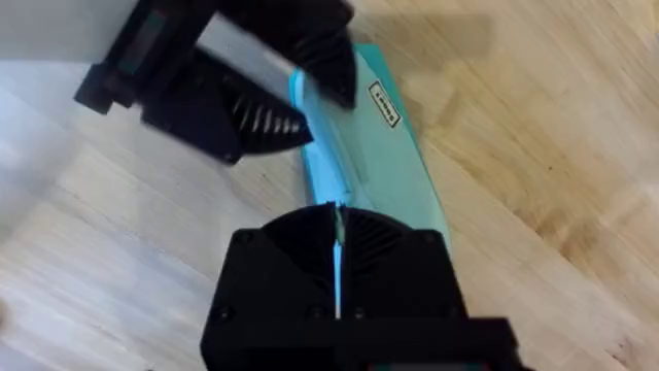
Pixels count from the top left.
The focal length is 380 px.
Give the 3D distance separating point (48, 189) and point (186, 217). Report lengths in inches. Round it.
5
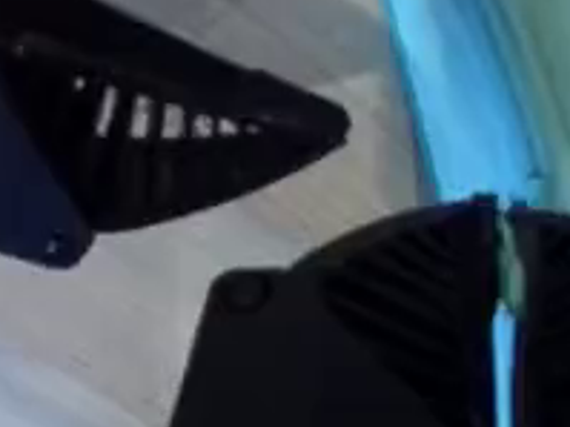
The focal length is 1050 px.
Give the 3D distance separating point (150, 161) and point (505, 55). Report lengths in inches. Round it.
3
